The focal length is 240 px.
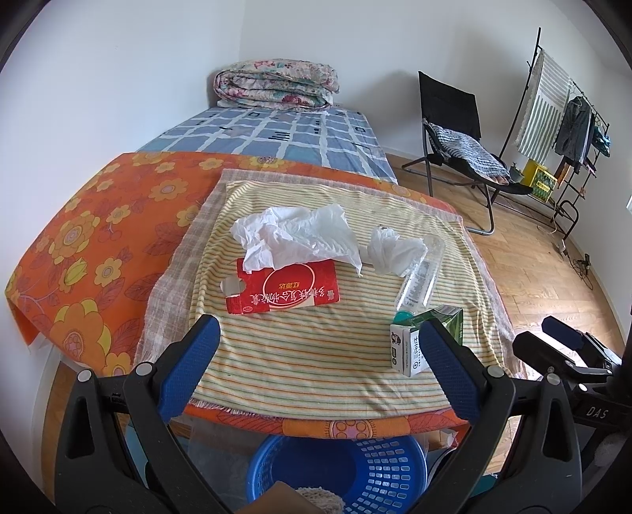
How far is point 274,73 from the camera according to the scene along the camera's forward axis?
1.067 meters

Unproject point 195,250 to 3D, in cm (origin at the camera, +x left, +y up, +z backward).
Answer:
(20.0, -0.1, -36.5)

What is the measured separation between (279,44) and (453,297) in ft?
6.166

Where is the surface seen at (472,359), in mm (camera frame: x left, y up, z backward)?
(-60, -42, -73)

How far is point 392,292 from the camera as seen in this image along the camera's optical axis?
0.375m

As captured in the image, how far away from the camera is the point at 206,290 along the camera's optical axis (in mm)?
308

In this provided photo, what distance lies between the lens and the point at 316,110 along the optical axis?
127.0 centimetres

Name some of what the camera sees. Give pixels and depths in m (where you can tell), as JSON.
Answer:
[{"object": "clothes rack", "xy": [569, 119]}, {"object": "folded quilt", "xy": [277, 83], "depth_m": 1.140}, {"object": "black folding chair", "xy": [463, 127], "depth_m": 1.313}, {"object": "clear plastic bottle", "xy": [421, 273]}, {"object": "orange flowered cloth", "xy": [99, 245]}, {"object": "blue basket", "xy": [356, 467]}]

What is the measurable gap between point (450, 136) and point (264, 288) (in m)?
1.439

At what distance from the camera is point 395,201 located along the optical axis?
22.65 inches

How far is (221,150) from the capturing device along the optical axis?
0.731 m

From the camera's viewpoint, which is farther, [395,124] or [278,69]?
[395,124]

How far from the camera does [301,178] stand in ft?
1.851

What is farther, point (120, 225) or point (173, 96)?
point (173, 96)

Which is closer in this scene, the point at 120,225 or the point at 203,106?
the point at 120,225

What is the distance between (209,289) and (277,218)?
156 mm

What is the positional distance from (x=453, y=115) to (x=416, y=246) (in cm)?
157.2

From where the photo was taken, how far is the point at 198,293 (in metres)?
0.298
